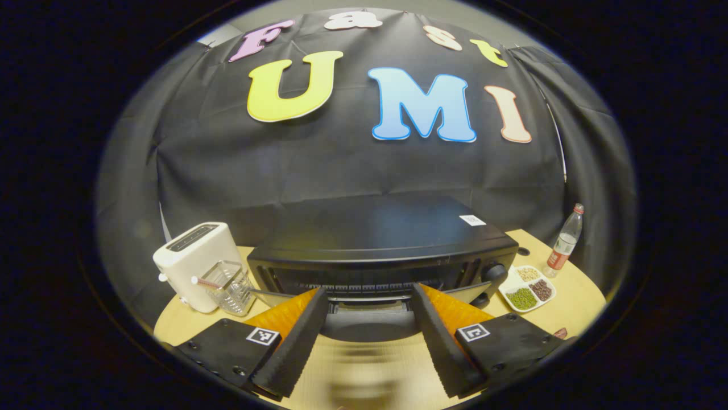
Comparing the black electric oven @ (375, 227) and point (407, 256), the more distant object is the black electric oven @ (375, 227).
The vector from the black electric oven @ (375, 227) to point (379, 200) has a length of 0.16 m.
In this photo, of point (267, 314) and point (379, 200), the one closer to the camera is point (267, 314).
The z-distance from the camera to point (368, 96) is 0.43 m.
